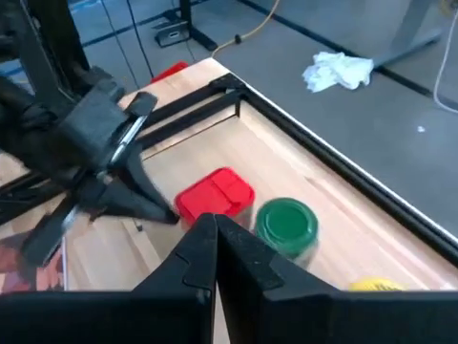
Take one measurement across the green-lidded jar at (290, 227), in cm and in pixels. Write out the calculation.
Actual span: about 4.8 cm
Edges: (258, 209), (317, 243)
Apparent span = sqrt((317 - 258)^2 + (243 - 209)^2) = 68 px
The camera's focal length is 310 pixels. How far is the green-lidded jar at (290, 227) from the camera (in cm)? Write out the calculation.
Distance from the camera = focal length * actual span / apparent span = 310 * 4.8 / 68 = 21.9 cm
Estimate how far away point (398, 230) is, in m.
0.467
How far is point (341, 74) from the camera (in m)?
1.857
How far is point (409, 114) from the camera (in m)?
1.667
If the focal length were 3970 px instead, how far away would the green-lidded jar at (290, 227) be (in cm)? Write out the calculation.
Distance from the camera = focal length * actual span / apparent span = 3970 * 4.8 / 68 = 280.2 cm
